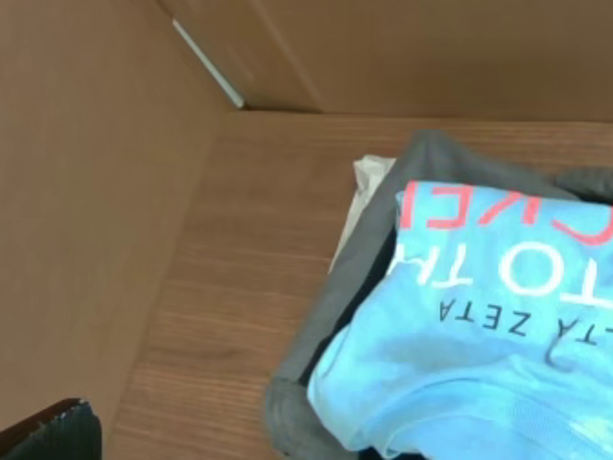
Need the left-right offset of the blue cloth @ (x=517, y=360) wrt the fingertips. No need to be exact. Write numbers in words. Right: seventy-five millimetres.
